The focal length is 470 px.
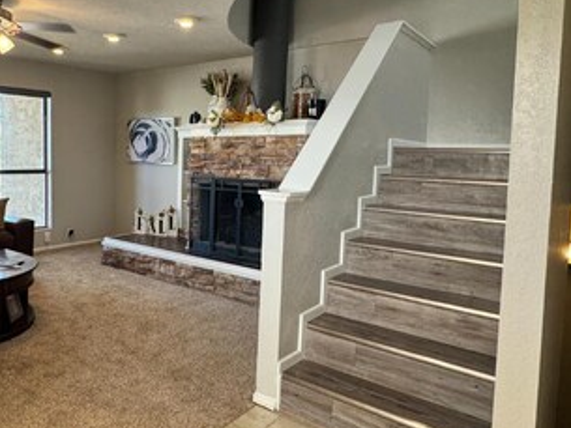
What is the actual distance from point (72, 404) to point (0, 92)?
4.40 metres

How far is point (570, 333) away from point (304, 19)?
356cm

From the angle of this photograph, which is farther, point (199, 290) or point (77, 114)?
point (77, 114)

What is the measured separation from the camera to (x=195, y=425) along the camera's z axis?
2.36 metres

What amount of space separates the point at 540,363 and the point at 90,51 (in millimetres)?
4796

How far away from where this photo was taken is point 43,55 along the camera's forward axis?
5053mm

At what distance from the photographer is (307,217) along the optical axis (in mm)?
2719

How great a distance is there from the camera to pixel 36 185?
18.6 ft

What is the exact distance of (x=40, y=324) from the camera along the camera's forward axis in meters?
3.31

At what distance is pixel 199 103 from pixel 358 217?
10.8ft

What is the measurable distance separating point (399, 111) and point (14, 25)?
2878 millimetres

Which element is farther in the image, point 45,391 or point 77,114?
point 77,114

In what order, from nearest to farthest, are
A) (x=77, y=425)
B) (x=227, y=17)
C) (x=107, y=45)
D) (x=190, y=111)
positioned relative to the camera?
(x=77, y=425), (x=227, y=17), (x=107, y=45), (x=190, y=111)

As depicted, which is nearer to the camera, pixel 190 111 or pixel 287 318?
pixel 287 318

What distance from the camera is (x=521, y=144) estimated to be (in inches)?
78.0

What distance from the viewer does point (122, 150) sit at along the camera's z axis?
6.57 metres

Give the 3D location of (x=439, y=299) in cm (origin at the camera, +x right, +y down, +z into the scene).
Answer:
(72, 43, 271)

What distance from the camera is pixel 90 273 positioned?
15.7ft

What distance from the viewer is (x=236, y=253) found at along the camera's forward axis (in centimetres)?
483

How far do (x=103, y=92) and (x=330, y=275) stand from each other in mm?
4902

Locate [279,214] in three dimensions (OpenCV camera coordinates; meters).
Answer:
(-0.07, -0.01, 2.50)

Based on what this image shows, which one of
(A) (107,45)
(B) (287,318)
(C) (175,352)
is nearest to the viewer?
(B) (287,318)

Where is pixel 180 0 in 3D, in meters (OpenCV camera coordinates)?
(-0.79, -1.58, 3.30)
